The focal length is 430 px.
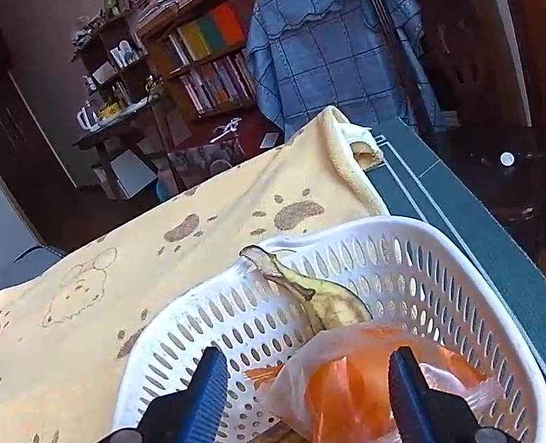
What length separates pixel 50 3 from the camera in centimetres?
307.2

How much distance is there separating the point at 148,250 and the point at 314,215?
0.203 m

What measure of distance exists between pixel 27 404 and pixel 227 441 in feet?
0.795

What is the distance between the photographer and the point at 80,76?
345.0 cm

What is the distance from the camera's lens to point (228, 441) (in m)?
0.212

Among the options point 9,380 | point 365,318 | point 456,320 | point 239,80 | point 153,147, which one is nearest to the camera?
point 456,320

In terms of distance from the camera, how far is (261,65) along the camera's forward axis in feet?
4.632

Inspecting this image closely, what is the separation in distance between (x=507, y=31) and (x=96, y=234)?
313.0cm

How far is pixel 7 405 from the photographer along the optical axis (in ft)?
1.106

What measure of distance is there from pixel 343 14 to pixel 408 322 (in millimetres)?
1126

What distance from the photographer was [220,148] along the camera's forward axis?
1665 millimetres

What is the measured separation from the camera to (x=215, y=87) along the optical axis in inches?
80.84

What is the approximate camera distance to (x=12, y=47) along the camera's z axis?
170.23 inches

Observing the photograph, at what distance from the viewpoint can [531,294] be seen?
0.709 ft

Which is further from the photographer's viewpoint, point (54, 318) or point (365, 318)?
point (54, 318)

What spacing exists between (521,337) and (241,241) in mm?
283

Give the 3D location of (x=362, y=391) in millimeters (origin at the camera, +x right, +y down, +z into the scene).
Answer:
(29, 55, 130)

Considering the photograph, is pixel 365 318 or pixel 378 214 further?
pixel 378 214

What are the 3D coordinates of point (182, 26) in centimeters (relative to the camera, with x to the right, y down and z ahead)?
(-45.9, -97.0, 195.4)

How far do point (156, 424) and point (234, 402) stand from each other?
6.27 inches

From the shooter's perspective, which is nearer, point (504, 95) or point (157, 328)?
point (157, 328)

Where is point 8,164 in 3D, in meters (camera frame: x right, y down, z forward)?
(-3.430, -0.780, 4.785)

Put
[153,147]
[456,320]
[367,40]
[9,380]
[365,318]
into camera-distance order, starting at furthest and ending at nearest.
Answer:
[153,147] → [367,40] → [9,380] → [365,318] → [456,320]
